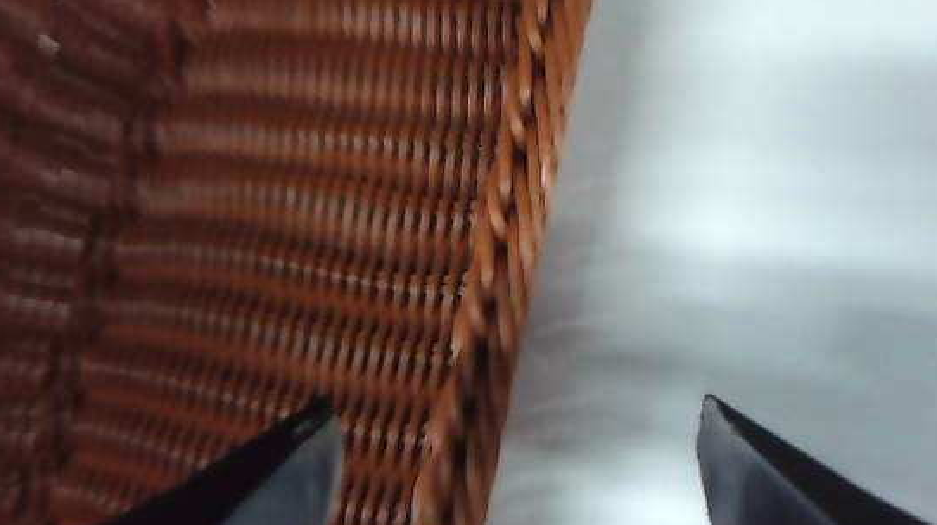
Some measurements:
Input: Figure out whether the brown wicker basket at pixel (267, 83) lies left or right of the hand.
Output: Left
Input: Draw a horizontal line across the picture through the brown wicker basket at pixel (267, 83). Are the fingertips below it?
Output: Yes
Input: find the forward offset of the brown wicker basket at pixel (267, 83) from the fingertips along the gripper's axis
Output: 15.6 centimeters
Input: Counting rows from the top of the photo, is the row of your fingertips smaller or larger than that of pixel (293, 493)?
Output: Smaller
